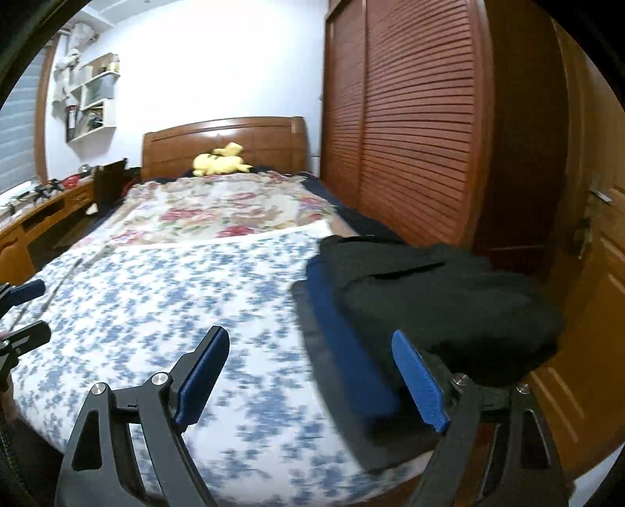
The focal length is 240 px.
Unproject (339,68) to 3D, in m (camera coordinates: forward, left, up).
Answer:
(1.182, -0.175, 1.207)

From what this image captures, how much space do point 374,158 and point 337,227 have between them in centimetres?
42.6

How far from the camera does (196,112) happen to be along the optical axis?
1602 mm

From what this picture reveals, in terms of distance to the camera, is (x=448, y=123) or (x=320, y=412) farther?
(x=448, y=123)

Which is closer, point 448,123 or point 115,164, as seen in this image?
point 448,123

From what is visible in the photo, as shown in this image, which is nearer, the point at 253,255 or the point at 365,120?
the point at 253,255

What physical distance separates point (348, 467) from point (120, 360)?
345 millimetres

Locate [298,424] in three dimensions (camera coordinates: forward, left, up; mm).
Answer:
(231, 13, -170)

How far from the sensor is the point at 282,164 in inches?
72.59

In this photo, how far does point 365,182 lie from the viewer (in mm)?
1045

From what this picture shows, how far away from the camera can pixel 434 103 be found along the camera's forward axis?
1.717 ft

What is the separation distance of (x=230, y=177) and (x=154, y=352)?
4.694ft

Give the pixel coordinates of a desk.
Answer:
(35, 222)

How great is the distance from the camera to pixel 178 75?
1.401 m

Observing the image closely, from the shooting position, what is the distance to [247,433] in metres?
0.216

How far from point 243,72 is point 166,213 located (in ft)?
4.740

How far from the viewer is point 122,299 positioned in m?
0.422

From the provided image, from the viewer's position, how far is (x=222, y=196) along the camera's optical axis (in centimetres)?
126.4
